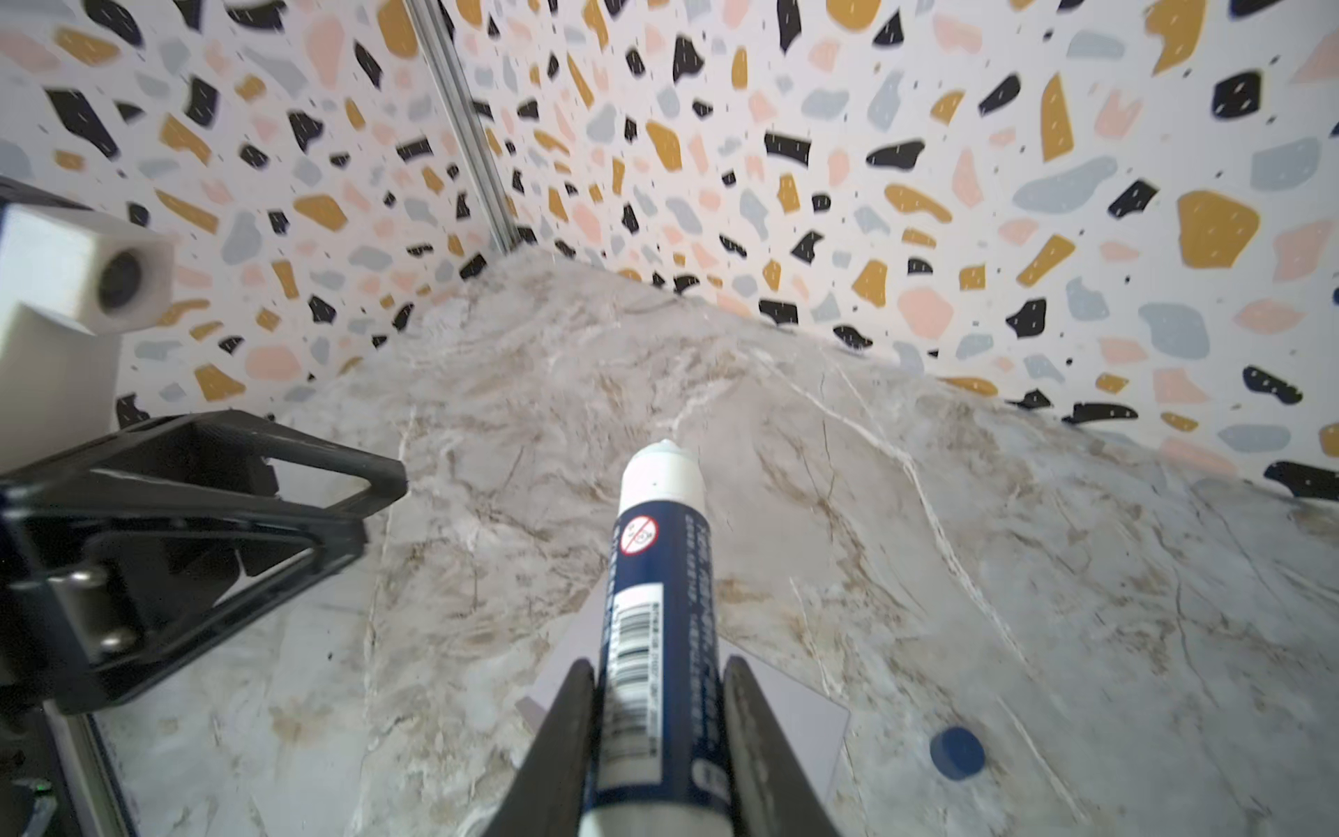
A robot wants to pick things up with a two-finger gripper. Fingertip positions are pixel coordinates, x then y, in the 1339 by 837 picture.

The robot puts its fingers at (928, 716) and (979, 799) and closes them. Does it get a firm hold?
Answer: Yes

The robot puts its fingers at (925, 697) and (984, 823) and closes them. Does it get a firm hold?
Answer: Yes

